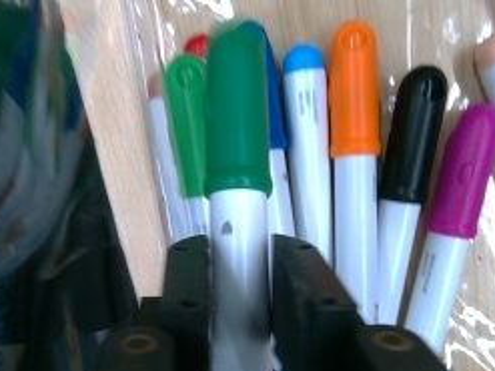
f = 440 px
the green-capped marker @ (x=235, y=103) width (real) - 1.6 centimetres.
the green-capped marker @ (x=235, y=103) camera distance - 11.8 centimetres.
